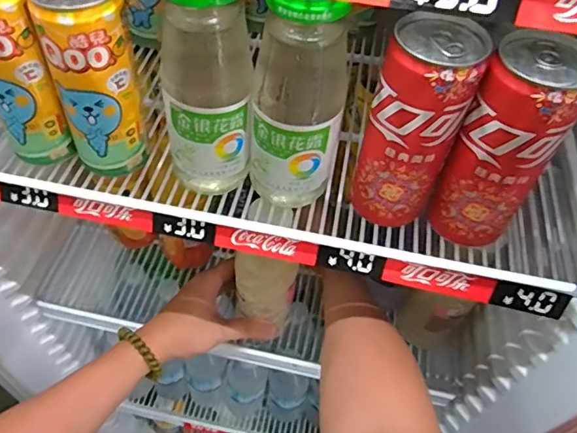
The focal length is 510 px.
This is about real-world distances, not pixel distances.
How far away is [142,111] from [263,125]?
10.4 centimetres

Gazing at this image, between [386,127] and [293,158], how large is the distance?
0.213 feet

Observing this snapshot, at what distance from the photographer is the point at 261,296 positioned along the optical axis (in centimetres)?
51.4

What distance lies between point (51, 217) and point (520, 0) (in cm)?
55.9

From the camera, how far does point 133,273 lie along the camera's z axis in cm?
76.1

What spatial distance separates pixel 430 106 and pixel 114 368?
1.214ft

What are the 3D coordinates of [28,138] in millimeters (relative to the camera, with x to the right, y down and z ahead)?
(-199, -60, 377)

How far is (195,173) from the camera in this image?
373mm

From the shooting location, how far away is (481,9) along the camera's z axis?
204 millimetres

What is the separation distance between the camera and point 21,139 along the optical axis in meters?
0.37

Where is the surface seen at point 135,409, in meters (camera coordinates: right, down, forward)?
(-0.277, 0.350, 0.901)

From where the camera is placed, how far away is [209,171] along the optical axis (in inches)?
14.50

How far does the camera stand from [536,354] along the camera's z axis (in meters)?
0.43

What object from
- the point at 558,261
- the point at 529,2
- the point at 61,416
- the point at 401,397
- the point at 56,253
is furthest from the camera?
the point at 56,253

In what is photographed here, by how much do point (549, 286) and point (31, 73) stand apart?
38.1cm

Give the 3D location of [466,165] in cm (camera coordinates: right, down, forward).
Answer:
(11.5, -3.3, 33.4)

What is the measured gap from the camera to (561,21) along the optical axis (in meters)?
0.20

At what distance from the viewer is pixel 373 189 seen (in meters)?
0.36

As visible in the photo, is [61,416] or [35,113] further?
[61,416]

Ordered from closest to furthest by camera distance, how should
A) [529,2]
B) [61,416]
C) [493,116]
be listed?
[529,2], [493,116], [61,416]

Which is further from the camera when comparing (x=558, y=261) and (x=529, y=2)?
(x=558, y=261)

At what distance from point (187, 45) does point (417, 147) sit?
15.5 cm

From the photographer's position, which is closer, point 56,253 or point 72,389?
point 72,389
